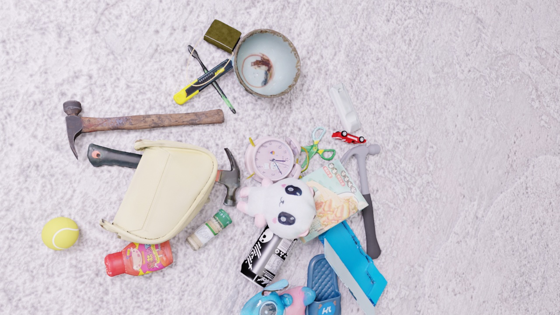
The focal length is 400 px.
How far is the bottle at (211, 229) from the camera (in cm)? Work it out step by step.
Edge pixels: (190, 246), (228, 213)
Physical span parallel to the image plane ≈ 11.4 cm
Apparent span = √((228 - 190)² + (246 - 213)²) = 50 px
Depth = focal length × physical span / apparent span = 400 × 11.4 / 50 = 91.2 cm
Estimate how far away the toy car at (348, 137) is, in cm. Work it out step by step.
Edge pixels: (334, 132), (364, 142)
Physical span parallel to the image plane ≈ 8.6 cm
Apparent span = √((364 - 334)² + (142 - 132)²) = 32 px
Depth = focal length × physical span / apparent span = 400 × 8.6 / 32 = 107.5 cm
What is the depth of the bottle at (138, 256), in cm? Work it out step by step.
Edge pixels: (104, 260), (172, 257)
Physical span parallel to the image plane ≈ 14.5 cm
Apparent span = √((172 - 104)² + (260 - 257)²) = 68 px
Depth = focal length × physical span / apparent span = 400 × 14.5 / 68 = 85.3 cm
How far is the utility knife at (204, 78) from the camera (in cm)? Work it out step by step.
Edge pixels: (175, 101), (232, 63)
Physical span parallel to the image plane ≈ 15.9 cm
Apparent span = √((232 - 175)² + (101 - 63)²) = 69 px
Depth = focal length × physical span / apparent span = 400 × 15.9 / 69 = 92.2 cm
